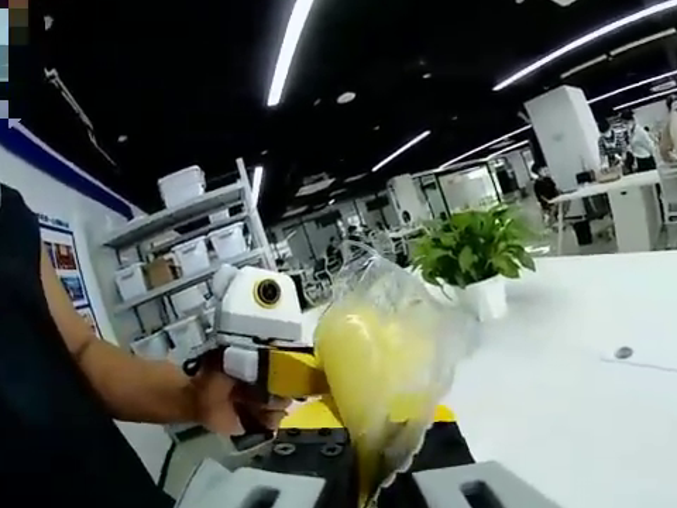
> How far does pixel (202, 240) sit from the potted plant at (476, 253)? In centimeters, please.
206.6 cm
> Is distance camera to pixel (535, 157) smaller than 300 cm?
No
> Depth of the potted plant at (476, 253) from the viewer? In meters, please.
0.699 m
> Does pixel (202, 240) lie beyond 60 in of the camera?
Yes
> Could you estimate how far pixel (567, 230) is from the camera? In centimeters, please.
356.8 cm
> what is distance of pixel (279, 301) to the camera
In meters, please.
0.262 m
